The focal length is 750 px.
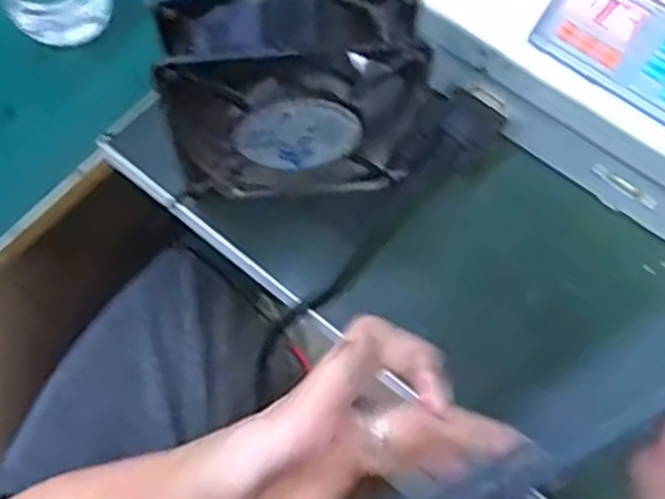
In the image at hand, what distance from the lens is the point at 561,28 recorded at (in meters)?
0.339

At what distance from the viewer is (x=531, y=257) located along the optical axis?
42.7cm

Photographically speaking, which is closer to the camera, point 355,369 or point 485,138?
point 355,369

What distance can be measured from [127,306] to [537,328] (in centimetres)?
26.7

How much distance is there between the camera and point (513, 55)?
35.7 cm

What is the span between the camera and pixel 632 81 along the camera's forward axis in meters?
0.334

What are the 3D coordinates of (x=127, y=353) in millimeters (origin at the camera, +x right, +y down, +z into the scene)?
(-138, 70, 504)

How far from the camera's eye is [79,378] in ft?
1.633

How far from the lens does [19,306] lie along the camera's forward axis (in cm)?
119.6

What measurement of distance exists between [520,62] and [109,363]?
0.326 metres

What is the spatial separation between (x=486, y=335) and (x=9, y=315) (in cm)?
97.1

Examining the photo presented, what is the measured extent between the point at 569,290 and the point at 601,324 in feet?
0.085

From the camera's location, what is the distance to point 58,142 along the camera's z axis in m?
0.507

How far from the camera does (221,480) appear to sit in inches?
8.72

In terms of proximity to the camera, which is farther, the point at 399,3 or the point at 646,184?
the point at 646,184

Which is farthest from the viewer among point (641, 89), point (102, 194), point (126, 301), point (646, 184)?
point (102, 194)

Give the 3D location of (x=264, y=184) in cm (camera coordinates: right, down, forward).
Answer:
(-3.7, -3.5, 40.5)

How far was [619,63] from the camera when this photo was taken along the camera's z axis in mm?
334

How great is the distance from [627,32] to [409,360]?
190 millimetres

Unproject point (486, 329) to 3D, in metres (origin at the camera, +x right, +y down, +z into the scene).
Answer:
(0.090, 0.047, 0.438)

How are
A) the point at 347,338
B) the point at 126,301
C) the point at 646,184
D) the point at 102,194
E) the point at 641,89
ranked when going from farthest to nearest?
the point at 102,194, the point at 126,301, the point at 646,184, the point at 641,89, the point at 347,338

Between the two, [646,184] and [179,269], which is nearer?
[646,184]

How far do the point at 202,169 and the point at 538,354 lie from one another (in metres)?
0.218
